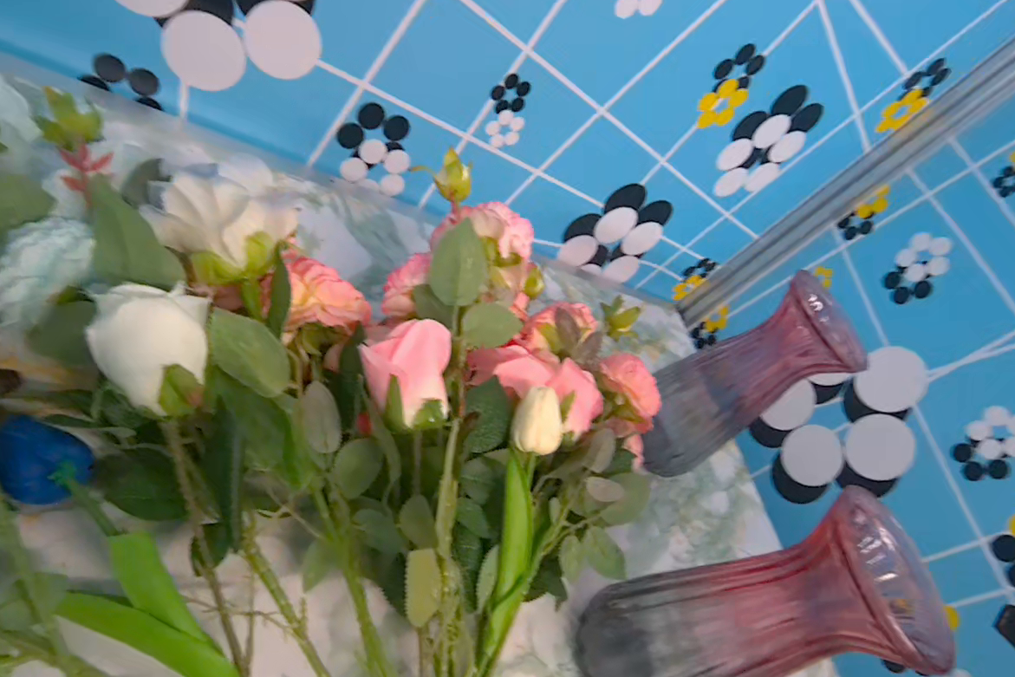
Input: Shove the pink bloom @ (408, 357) away from the ribbed pink vase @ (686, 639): does it go right or left in this picture?
Output: Left.
Input: From the camera's spot, on which side of the pink bloom should I tell someone to look for the ribbed pink vase, right or left?
Output: Right.
